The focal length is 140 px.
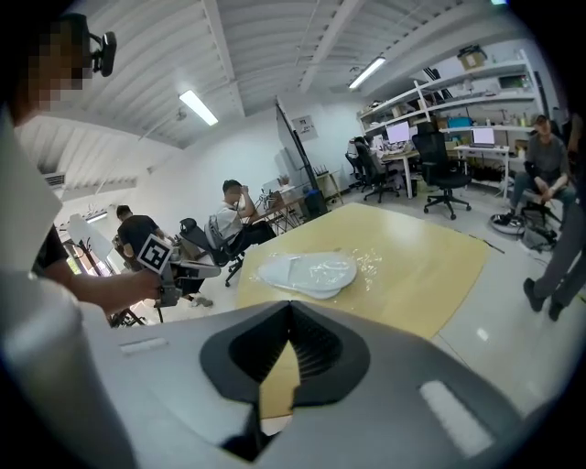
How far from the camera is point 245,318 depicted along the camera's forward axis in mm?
80

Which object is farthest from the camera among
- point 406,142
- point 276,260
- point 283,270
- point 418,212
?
point 406,142

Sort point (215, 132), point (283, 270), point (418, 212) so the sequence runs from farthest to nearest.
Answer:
point (215, 132)
point (418, 212)
point (283, 270)

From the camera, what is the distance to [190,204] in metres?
2.950

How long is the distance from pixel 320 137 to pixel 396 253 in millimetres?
3512

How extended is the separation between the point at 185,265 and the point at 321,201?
1980 mm

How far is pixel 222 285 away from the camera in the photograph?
1.867 m

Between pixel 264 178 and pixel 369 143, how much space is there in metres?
2.308

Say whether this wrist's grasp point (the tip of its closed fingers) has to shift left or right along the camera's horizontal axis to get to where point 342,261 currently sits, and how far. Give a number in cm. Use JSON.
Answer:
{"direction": "right", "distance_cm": 13.8}

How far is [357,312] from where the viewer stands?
8.27 inches

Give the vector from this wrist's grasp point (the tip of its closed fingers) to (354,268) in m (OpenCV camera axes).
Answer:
(0.153, 0.032, 0.196)

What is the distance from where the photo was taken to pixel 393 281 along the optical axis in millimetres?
228

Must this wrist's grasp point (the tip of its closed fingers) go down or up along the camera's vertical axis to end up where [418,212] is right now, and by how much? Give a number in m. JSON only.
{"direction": "up", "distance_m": 0.314}

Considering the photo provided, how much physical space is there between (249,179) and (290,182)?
3.681 ft

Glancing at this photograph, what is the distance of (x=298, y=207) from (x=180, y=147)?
10.663 ft

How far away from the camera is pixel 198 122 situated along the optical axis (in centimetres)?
215.0

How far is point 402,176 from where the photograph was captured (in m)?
2.224

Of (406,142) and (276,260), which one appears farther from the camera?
(406,142)

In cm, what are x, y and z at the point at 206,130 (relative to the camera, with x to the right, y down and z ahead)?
(-205.2, -243.9, 254.3)

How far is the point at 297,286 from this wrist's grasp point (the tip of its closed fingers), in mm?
228

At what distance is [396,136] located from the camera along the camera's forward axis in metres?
2.024

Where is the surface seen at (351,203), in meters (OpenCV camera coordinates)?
(0.306, -0.150, 0.681)

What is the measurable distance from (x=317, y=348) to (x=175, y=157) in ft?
14.090

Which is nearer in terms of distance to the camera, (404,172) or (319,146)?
(404,172)

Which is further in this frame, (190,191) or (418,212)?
(190,191)

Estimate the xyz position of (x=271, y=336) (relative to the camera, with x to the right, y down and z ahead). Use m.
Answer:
(-0.014, 0.072, 0.082)

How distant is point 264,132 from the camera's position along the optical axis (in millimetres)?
2803
